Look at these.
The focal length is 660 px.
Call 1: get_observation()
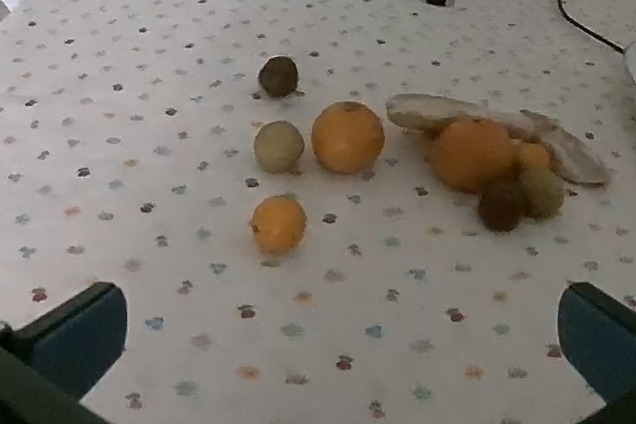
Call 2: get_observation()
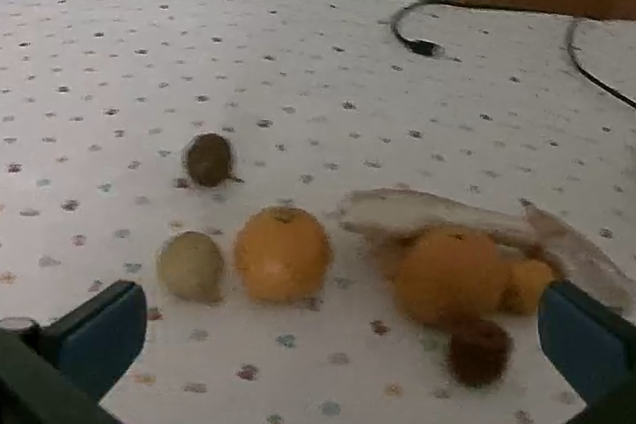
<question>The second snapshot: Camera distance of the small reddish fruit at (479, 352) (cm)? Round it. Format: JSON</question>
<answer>{"answer_cm": 23}</answer>
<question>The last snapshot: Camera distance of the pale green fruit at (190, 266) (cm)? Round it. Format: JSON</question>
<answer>{"answer_cm": 24}</answer>
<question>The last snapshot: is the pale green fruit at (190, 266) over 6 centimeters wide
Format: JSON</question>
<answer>{"answer": false}</answer>
